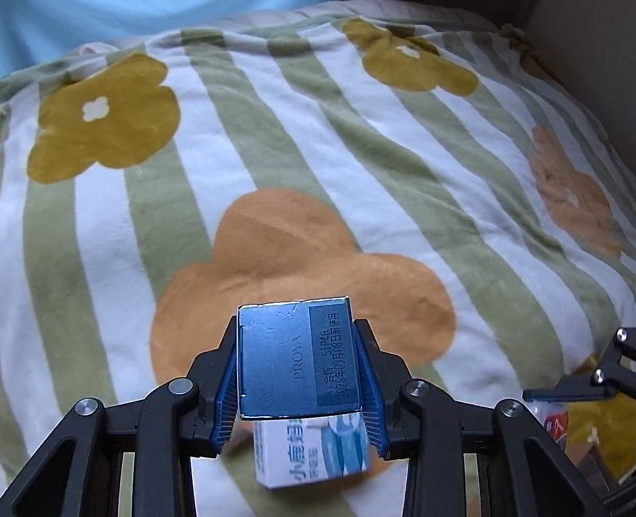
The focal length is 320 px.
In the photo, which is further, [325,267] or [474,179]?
[474,179]

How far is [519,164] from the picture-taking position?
1.343 ft

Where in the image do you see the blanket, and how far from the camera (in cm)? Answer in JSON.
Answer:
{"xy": [99, 219], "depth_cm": 28.4}

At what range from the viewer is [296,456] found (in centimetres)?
19.7

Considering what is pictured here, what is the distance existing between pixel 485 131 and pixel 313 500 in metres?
0.530

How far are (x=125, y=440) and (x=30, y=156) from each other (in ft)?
1.545

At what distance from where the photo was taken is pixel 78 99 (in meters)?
0.350

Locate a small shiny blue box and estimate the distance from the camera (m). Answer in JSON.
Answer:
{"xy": [297, 360], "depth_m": 0.094}

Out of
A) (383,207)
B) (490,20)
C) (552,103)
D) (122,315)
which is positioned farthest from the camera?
(490,20)

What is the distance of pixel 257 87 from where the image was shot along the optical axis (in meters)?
0.420

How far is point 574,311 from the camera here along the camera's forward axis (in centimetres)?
29.2

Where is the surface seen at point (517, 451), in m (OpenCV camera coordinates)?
(0.045, 0.043, 0.052)

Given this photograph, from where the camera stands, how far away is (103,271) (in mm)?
271

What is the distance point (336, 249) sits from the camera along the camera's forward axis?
1.059 feet

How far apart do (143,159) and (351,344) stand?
0.350 meters

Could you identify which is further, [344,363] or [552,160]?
[552,160]

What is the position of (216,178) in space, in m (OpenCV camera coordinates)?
(-0.109, -0.086, 0.332)

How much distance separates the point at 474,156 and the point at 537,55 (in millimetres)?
654

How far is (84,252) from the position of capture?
0.267m
